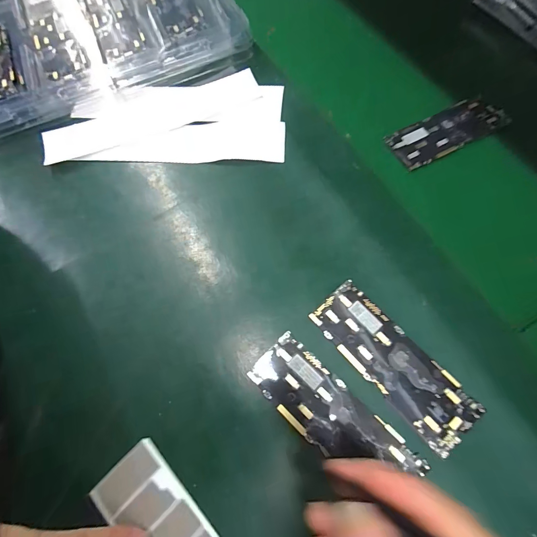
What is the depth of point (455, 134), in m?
0.30
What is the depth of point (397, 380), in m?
0.22
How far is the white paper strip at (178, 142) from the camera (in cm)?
30.0
